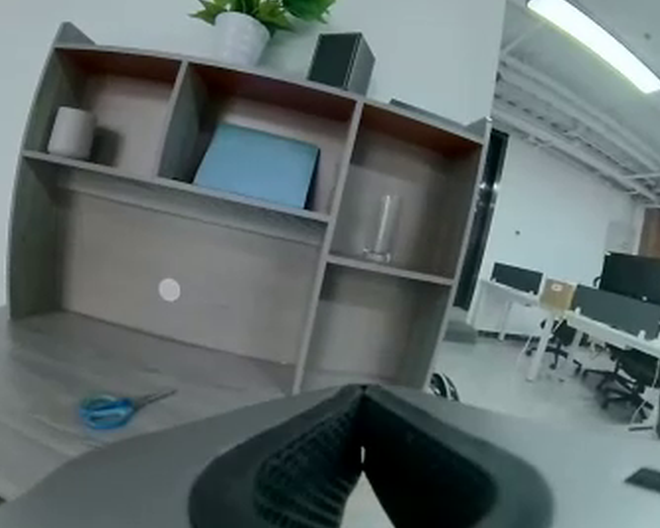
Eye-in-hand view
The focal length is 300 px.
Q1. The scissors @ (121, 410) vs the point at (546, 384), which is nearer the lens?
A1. scissors @ (121, 410)

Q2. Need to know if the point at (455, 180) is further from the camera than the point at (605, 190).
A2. no

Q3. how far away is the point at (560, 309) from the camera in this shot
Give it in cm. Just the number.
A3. 219.3

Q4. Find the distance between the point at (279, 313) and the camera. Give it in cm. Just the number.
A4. 64.8

